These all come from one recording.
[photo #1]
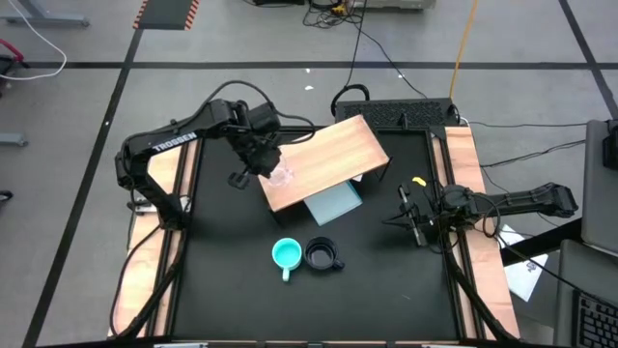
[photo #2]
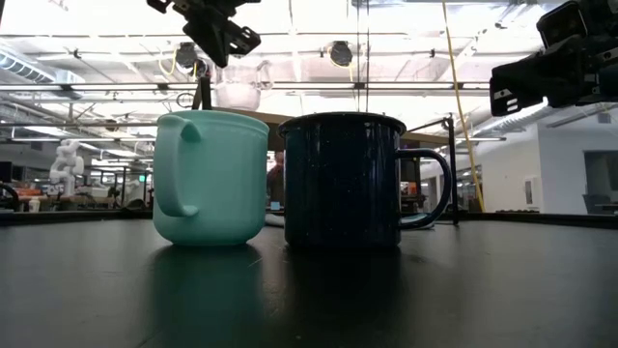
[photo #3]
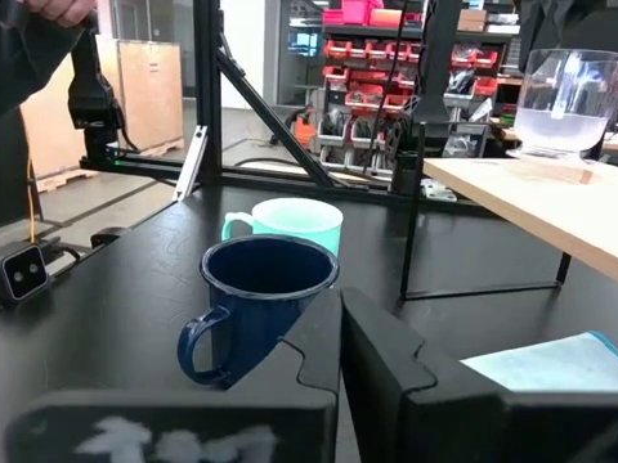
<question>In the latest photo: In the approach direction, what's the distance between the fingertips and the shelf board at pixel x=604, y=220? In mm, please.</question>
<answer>Measured along the approach axis, the fingertips are short of the shelf board at pixel x=604, y=220 by 148 mm.</answer>
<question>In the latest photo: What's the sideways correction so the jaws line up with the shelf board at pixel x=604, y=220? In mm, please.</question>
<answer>The left/right gap between the gripper fingers and the shelf board at pixel x=604, y=220 measures 181 mm right.</answer>
